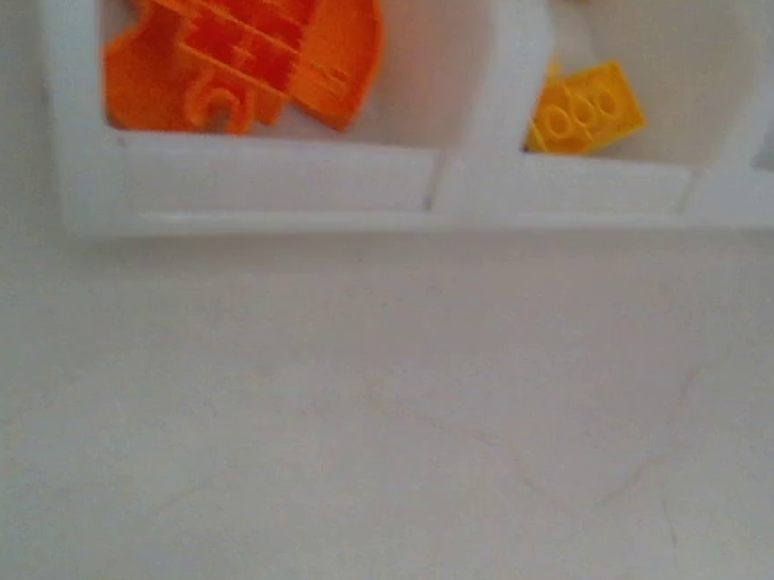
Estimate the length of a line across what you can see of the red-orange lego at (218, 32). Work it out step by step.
True size ≈ 8.3 cm
Opposite edges: (128, 32), (382, 32)
Size in the image = 382 − 128 = 254 px
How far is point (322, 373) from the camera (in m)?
0.23
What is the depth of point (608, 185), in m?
0.26
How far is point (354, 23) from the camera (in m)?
0.24
